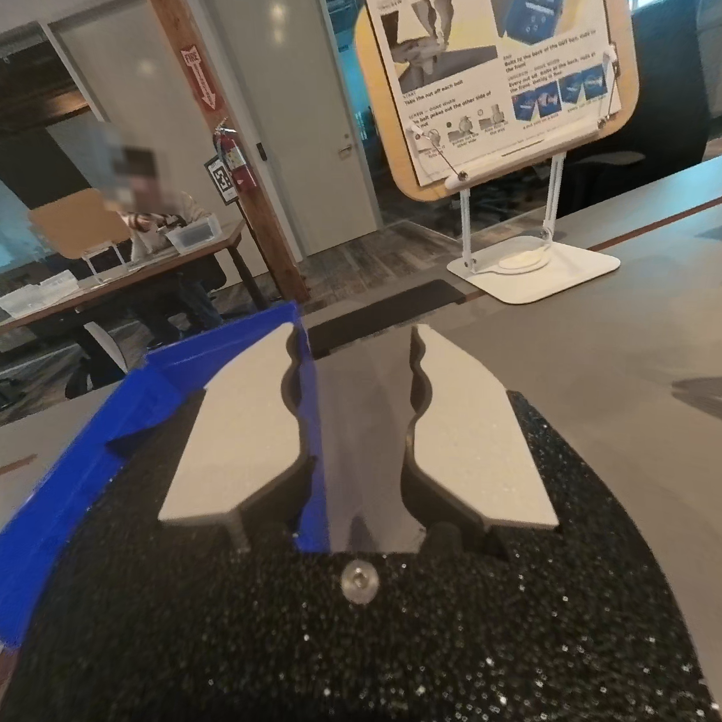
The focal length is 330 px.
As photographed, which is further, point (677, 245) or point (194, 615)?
point (677, 245)

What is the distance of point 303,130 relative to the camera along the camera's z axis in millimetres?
3224

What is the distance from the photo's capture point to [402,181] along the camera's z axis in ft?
1.410

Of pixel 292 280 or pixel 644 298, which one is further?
pixel 292 280

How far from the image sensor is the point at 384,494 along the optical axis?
281 mm

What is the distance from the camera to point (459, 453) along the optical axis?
7.6 cm

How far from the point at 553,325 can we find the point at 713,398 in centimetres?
15.6

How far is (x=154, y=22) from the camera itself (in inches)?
103.96

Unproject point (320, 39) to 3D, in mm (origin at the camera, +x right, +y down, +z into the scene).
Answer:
(-372, -2925, 2913)

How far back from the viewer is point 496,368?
14.22 inches

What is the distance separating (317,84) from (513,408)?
4017mm

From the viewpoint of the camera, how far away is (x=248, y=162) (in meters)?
2.098

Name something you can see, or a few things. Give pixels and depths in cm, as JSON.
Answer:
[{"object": "grey table", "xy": [559, 384], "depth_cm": 31.8}, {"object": "blue bin", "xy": [68, 490], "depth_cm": 27.3}, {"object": "white stand", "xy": [559, 273], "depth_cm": 47.5}, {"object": "instruction board", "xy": [495, 63], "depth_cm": 40.2}]

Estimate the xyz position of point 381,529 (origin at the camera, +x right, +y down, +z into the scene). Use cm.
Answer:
(1.5, 12.9, 25.7)

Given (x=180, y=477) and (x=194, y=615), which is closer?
(x=194, y=615)

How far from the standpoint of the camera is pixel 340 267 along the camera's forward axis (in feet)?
10.268

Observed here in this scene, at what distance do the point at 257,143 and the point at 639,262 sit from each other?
3.597 meters

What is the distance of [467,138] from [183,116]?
3.691 m
